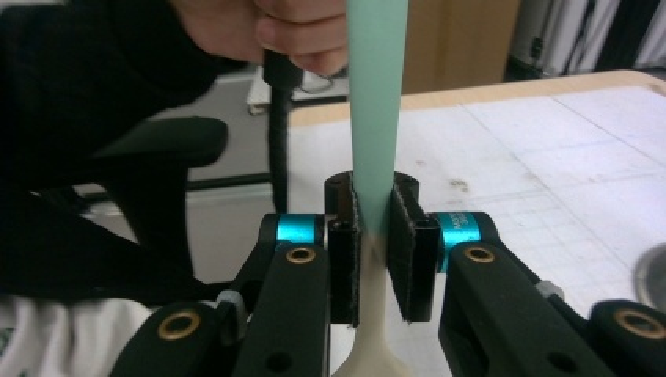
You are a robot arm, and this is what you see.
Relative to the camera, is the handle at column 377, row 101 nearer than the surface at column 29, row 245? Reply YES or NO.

YES

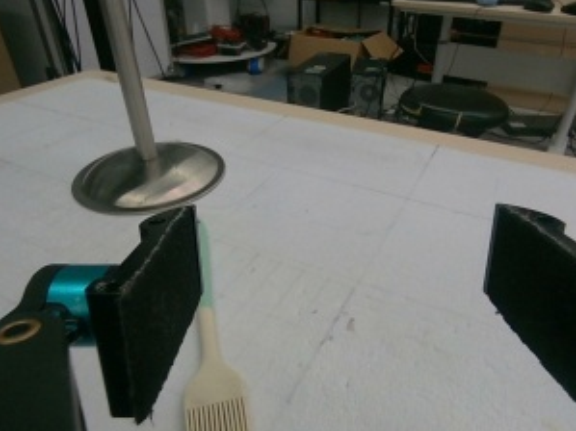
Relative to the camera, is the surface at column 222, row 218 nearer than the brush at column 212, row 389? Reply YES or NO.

NO

